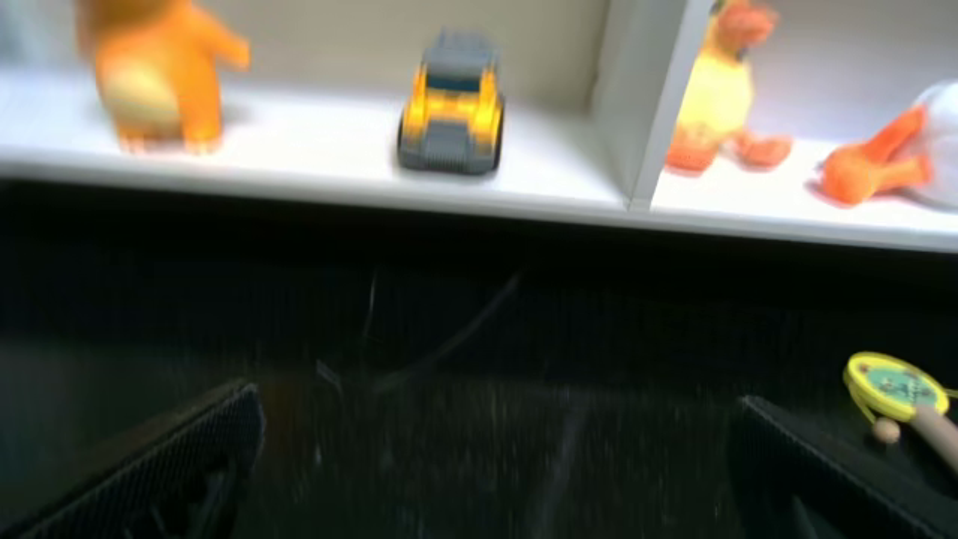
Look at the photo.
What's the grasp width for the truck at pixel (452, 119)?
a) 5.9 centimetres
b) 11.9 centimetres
a
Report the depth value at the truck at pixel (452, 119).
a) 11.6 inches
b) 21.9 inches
a
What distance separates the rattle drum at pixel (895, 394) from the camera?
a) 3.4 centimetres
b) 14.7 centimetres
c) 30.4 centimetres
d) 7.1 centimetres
c
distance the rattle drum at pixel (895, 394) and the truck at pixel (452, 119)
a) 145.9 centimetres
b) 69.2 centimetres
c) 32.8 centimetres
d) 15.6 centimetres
c
